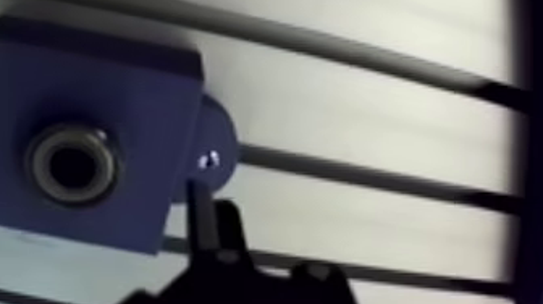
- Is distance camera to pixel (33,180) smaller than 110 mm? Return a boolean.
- False
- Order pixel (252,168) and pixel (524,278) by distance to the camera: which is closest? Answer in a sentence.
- From the camera's viewpoint, the closer of pixel (252,168) and pixel (524,278) is pixel (252,168).
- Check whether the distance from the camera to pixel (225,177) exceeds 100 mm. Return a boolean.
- True
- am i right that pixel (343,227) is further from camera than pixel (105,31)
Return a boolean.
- True
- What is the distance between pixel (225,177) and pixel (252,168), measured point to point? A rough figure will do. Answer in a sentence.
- The vector from pixel (225,177) to pixel (252,168) has a length of 16 mm.
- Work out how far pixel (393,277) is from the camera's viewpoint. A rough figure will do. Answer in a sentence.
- The camera's distance to pixel (393,277) comes out to 294 mm.
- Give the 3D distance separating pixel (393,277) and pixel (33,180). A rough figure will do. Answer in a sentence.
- As the crow flies, pixel (393,277) to pixel (33,180) is 177 mm.
